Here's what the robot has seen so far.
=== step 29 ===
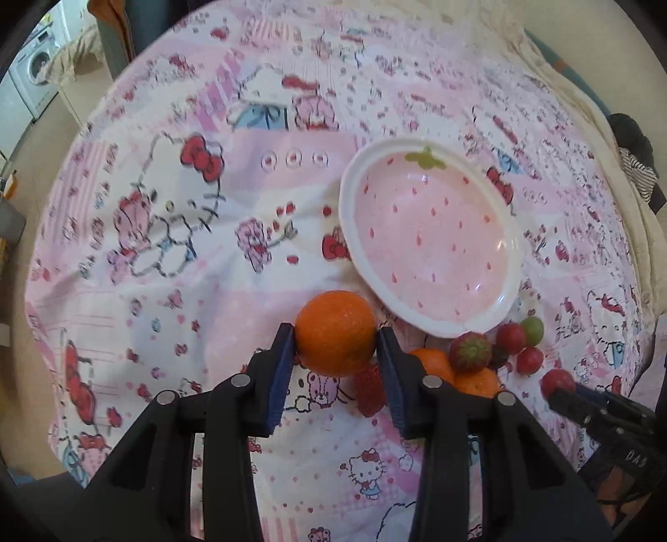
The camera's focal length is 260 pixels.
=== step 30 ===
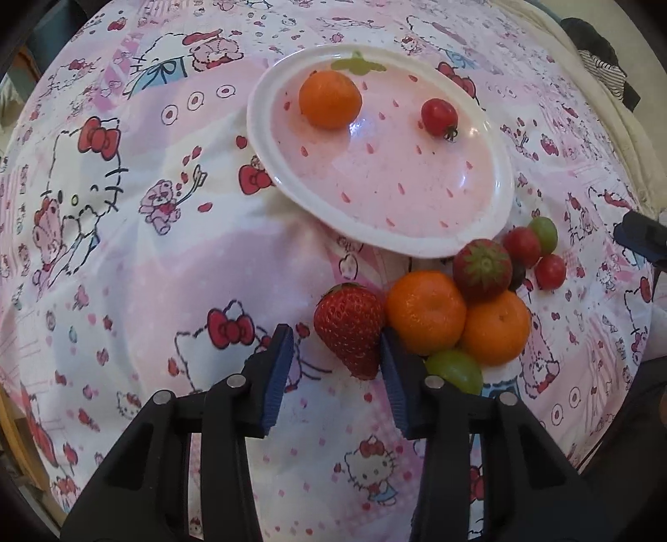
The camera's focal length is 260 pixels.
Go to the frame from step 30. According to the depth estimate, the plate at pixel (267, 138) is 129 mm from the camera.
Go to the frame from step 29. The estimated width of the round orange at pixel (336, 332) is 36 mm.
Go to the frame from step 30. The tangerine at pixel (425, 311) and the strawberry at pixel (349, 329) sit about 36 mm from each other.
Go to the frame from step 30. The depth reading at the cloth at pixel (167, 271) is 104 mm.
